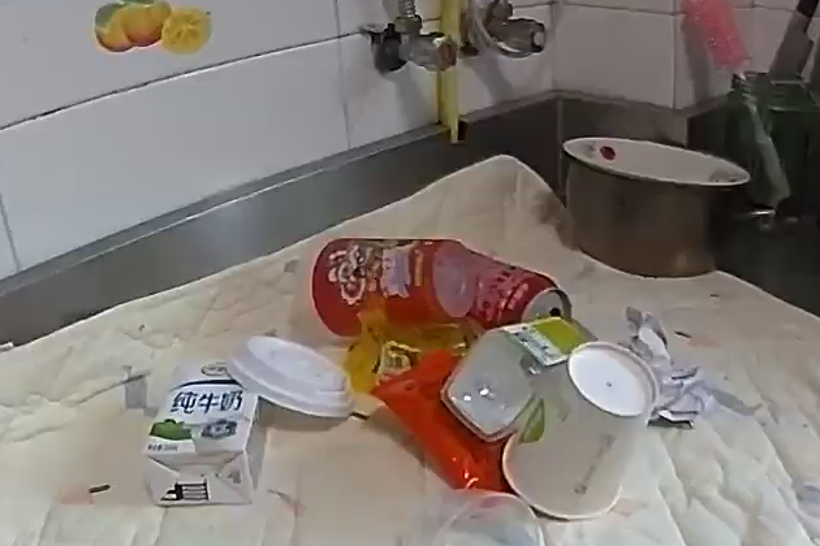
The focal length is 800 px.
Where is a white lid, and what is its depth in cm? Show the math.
Location: (297, 376)
Edge pixels: (230, 356), (349, 395)
Apparent size = sqrt((349 - 230)^2 + (395 - 356)^2) = 125 px
True size ≈ 8.2 cm
Depth = focal length * true size / apparent size = 800 * 8.2 / 125 = 52.5 cm
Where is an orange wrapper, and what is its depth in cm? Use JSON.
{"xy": [436, 412], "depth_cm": 47.6}
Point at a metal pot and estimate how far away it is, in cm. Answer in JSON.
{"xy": [646, 204], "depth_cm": 66.0}
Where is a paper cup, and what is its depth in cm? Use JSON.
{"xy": [581, 438], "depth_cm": 40.5}
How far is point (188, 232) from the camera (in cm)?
60.9
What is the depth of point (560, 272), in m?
0.71
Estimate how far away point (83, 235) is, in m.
0.57
